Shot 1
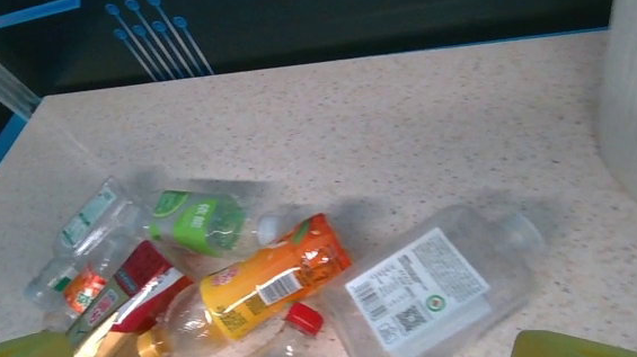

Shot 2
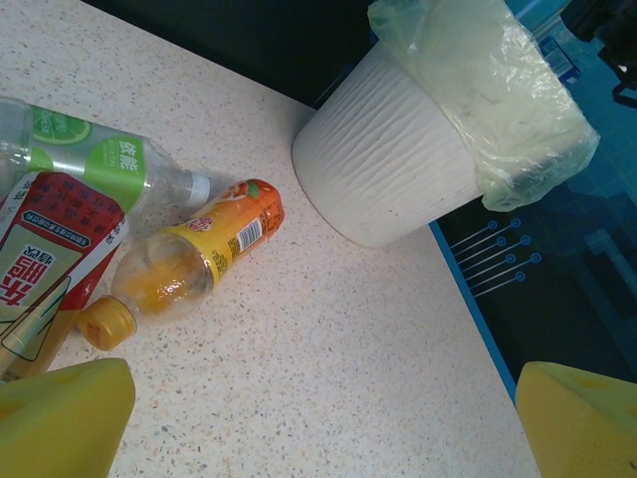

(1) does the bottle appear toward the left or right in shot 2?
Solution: left
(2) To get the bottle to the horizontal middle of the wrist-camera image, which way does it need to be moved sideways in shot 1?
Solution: left
